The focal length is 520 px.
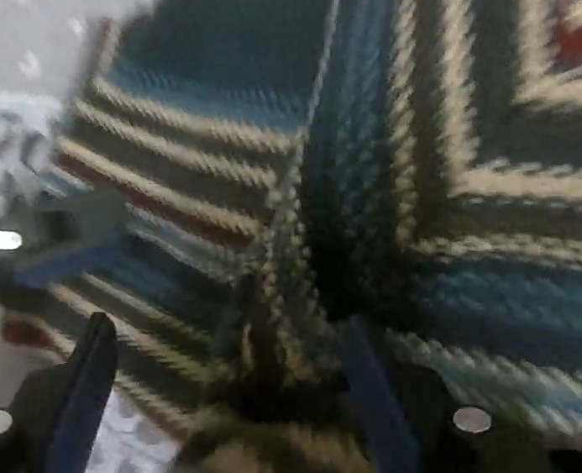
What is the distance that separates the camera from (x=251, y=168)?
24.8 cm

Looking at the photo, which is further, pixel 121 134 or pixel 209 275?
pixel 121 134

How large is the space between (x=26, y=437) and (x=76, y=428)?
0.012 metres

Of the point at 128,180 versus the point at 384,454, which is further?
the point at 128,180

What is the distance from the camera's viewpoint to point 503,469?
0.234ft

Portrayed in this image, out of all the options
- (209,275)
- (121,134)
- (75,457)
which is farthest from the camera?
(121,134)

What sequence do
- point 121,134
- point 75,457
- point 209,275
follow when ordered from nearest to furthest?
point 75,457, point 209,275, point 121,134

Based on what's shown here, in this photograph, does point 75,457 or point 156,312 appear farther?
point 156,312

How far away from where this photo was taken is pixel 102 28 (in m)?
0.333

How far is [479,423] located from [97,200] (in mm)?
119

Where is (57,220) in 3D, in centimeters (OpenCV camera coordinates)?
(-6.7, -0.4, 13.8)

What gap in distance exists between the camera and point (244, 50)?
0.857ft

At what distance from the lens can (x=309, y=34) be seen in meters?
0.243

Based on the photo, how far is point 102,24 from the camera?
1.194 feet

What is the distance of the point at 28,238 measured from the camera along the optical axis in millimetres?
133

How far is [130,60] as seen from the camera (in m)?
0.300

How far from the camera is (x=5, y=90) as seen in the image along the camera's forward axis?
0.397 metres

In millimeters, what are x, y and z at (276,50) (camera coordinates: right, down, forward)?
(-6, -95, 252)

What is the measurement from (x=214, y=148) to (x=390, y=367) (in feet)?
0.611

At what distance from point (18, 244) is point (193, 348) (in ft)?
0.432

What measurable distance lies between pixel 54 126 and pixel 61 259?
0.262 meters

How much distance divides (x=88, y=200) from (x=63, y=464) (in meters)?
0.086

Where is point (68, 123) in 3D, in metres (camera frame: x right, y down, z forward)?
(-0.157, -0.079, 0.334)
